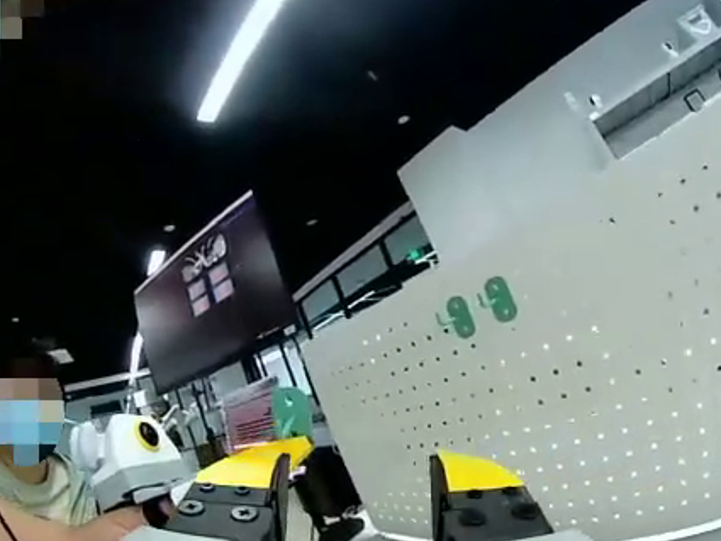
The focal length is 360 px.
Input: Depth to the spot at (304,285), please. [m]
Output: 5.12 m
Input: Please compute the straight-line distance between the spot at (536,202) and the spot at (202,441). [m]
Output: 4.64 m
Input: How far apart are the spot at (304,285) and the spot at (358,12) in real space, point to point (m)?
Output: 3.88 m
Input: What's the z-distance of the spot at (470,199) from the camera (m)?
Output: 2.85 m
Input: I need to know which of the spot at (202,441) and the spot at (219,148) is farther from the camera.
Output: the spot at (202,441)
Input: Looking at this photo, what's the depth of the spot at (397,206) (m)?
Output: 4.04 m
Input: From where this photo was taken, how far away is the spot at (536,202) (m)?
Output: 2.56 m
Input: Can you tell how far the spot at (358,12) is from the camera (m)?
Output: 1.76 m
